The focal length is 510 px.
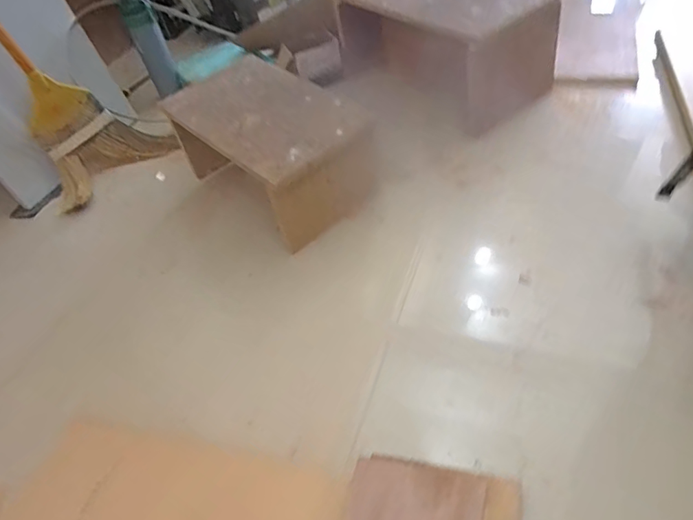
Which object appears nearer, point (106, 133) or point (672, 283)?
point (672, 283)

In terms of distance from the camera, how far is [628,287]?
2.479 feet

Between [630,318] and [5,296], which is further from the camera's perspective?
[5,296]

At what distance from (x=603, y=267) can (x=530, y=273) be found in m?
0.114

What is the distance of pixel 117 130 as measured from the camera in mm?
1223

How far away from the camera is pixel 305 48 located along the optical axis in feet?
4.047

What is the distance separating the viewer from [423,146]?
1007mm

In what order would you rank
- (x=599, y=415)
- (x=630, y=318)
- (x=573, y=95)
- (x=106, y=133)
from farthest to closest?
1. (x=106, y=133)
2. (x=573, y=95)
3. (x=630, y=318)
4. (x=599, y=415)

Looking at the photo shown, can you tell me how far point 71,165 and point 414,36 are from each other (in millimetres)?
817

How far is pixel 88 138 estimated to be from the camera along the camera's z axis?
1.170 meters

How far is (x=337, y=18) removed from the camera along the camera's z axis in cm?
121.3

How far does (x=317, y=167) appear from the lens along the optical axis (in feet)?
2.745

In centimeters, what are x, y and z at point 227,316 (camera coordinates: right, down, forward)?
(-21.4, 10.1, 90.9)

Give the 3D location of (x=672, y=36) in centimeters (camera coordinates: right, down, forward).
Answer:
(73.7, -50.7, 113.8)

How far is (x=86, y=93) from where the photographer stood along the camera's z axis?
1.146 metres

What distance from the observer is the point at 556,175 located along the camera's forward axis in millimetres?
919

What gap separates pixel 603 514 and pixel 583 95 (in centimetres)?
85.1

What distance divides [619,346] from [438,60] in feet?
2.034

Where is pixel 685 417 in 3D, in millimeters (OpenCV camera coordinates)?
(416, 194, 613)

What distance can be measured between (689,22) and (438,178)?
2.447 ft

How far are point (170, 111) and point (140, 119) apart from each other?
1.567ft

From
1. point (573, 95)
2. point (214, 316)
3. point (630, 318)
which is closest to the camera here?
point (630, 318)

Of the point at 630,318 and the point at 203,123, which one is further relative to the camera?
the point at 203,123
